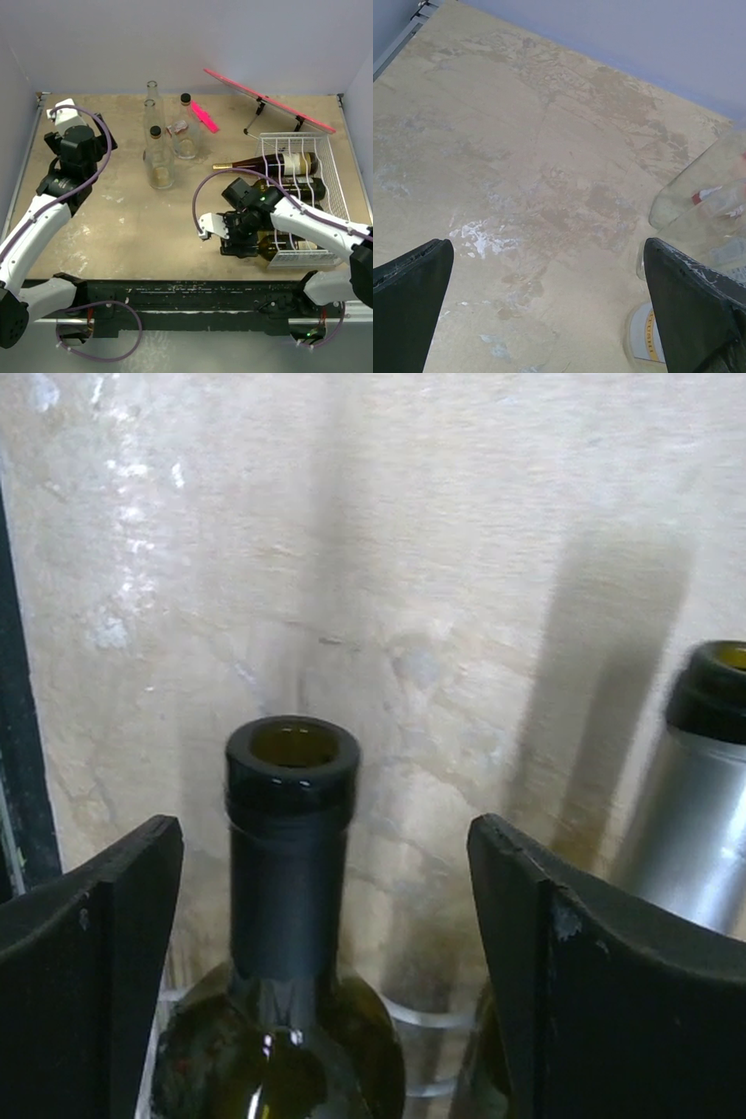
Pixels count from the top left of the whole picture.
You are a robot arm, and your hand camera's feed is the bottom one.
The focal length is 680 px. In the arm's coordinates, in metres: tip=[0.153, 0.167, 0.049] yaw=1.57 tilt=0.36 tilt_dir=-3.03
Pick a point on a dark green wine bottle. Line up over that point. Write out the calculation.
Dark green wine bottle: at (287, 789)
Spot straight below the gripper: (323, 825)
Error right in the picture ≈ -0.006 m
Error up in the picture ≈ 0.017 m
Picture right, in the arm's axes = (cos(yaw), sin(yaw)) = (cos(1.57), sin(1.57)) = (0.001, 1.000)
Picture up, in the arm's axes = (-sin(yaw), cos(yaw)) = (-1.000, 0.001)
Move = error right × picture right + error up × picture up = -0.006 × (0.001, 1.000) + 0.017 × (-1.000, 0.001) = (-0.017, -0.006) m
New position = tip + move = (0.153, 0.167) + (-0.017, -0.006) = (0.136, 0.161) m
Distance to move = √((-0.017)² + (-0.006)²) = 0.018 m
Already lined up (within 0.02 m)? 0.018 < 0.02, so yes
